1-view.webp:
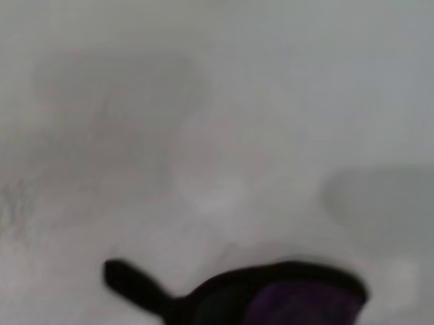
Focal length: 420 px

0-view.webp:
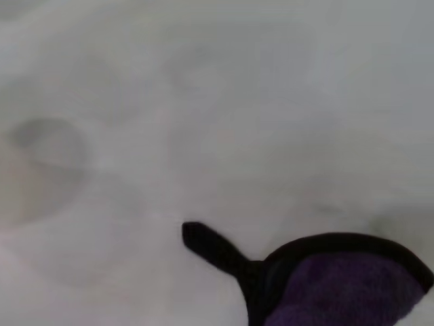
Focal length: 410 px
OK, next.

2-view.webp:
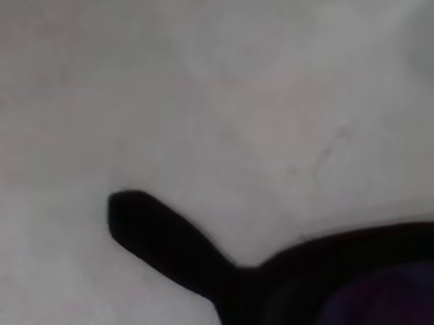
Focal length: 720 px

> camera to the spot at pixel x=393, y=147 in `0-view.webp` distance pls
30.1 centimeters
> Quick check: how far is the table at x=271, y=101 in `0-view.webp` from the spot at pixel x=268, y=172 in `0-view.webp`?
5.6 centimeters
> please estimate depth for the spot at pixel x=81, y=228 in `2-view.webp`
26.2 centimeters
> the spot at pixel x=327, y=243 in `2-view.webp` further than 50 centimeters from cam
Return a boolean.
False
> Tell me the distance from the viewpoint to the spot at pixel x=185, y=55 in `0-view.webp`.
35.3 centimeters
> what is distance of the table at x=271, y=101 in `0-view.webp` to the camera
31.7 centimeters
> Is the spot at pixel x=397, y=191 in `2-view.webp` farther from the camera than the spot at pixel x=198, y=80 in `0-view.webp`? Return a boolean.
False
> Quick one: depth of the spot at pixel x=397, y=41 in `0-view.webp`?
32.0 centimeters
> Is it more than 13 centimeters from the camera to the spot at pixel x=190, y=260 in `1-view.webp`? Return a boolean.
True
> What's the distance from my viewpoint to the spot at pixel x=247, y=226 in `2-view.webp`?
26.3 centimeters
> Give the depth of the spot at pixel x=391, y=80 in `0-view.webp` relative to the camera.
31.2 centimeters
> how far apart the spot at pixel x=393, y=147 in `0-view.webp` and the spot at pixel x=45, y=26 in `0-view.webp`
31.4 centimeters
